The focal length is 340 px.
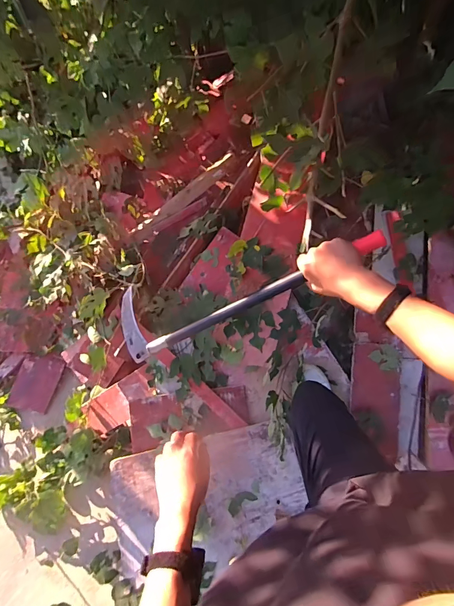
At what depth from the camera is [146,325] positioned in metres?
1.425

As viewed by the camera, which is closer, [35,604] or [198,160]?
[35,604]

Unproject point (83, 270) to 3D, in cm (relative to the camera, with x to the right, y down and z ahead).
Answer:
(-63.0, -14.3, 148.8)

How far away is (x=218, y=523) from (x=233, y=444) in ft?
0.930

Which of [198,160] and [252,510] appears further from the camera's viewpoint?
[198,160]

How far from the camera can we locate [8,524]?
1388 millimetres

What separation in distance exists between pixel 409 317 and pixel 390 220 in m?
0.985

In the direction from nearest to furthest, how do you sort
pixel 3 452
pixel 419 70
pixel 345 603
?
pixel 345 603, pixel 419 70, pixel 3 452

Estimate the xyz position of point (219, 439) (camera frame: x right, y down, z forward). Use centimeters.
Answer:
(-2.9, 53.3, 133.0)

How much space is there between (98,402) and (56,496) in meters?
0.381

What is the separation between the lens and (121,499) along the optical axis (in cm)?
129.8

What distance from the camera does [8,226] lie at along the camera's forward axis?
1809 millimetres

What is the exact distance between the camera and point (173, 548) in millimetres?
477

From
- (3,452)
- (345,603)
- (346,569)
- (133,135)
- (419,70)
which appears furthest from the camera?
(133,135)

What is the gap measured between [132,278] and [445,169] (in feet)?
3.947

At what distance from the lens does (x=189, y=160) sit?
5.770 feet

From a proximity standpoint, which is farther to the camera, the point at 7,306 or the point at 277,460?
the point at 7,306

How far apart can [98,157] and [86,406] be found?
1149mm

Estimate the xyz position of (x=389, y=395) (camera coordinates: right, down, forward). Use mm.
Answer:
(612, 349, 1279)

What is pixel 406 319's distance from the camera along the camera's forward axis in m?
0.500

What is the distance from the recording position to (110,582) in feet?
4.083

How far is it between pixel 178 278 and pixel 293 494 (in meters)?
0.975

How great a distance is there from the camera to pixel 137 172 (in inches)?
69.80
